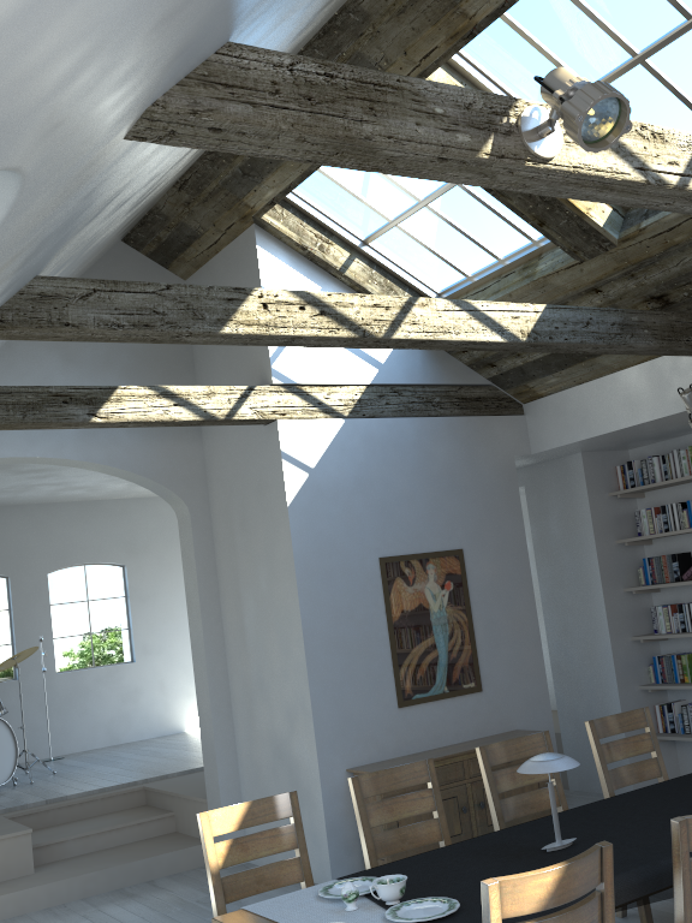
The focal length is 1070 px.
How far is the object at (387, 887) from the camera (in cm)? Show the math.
Edges: (372, 889), (405, 889)
Actual size ~ 11.7 cm
Apparent size = 405 - 372 = 33 px
Depth = focal length * actual size / apparent size = 1070 * 11.7 / 33 = 379.4 cm
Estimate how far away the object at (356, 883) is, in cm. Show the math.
Edges: (317, 892), (373, 884)
Actual size ~ 20.7 cm
Apparent size = sqrt((373 - 317)**2 + (892 - 884)**2) = 57 px
Depth = focal length * actual size / apparent size = 1070 * 20.7 / 57 = 388.6 cm
